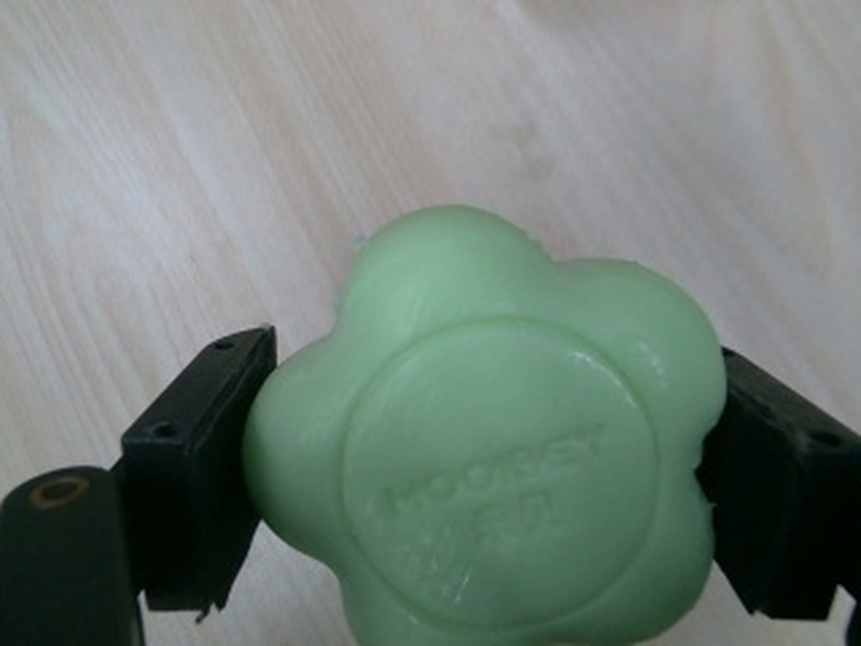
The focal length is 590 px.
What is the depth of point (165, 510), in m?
0.067
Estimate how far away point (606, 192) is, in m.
0.152
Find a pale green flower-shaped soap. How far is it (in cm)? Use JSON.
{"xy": [474, 437], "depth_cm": 6.7}
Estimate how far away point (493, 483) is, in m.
0.068
